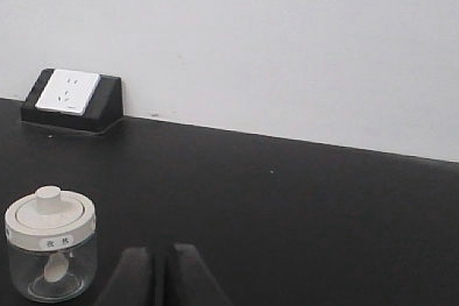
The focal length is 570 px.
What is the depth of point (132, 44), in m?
0.923
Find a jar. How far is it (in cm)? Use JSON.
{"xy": [50, 222], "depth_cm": 49.9}
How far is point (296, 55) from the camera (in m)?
0.831
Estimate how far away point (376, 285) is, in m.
0.550
